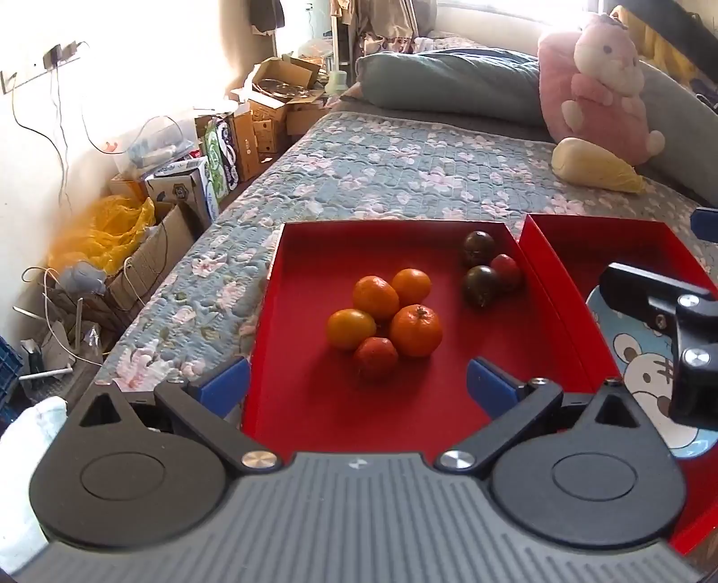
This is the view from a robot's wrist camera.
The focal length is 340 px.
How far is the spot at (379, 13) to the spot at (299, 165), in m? 1.385 metres
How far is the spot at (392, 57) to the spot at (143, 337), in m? 0.744 metres
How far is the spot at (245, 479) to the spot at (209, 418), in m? 0.026 metres
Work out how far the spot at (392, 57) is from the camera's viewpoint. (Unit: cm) 64.8 centimetres
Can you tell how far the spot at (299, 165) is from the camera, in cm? 49.9 centimetres
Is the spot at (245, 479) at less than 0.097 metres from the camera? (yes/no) yes
